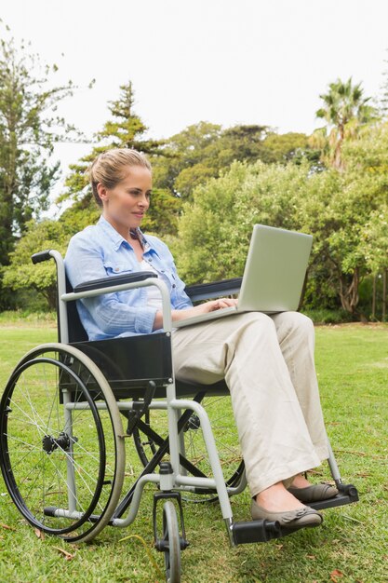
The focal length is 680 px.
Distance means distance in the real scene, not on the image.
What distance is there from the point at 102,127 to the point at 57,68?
267 cm

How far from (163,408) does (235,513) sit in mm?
624

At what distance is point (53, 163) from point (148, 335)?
2340cm

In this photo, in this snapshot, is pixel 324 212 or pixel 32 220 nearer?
pixel 324 212

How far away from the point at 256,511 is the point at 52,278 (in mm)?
20377

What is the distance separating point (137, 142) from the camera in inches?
893

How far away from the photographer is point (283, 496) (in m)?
1.75

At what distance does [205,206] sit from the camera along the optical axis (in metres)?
20.3

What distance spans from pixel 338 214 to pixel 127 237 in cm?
1455

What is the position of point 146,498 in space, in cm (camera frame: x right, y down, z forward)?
(-18, 80, 265)

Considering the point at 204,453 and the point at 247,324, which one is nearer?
the point at 247,324

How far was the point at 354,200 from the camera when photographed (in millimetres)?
16578

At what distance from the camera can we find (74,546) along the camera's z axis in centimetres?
212

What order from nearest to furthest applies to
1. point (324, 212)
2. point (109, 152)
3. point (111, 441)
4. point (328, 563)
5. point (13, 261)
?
point (328, 563), point (109, 152), point (111, 441), point (324, 212), point (13, 261)

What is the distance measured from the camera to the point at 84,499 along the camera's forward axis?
103 inches

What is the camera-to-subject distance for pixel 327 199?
17.0 meters

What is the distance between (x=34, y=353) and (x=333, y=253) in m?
15.0

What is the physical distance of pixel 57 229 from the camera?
22875mm

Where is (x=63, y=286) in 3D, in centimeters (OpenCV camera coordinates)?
(-43, -2, 224)

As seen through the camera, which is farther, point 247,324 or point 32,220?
point 32,220

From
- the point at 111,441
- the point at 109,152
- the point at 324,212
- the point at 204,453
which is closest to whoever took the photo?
the point at 109,152

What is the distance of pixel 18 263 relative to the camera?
74.6 ft

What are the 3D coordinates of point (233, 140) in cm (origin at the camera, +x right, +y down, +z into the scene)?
(170, -660, 2975)
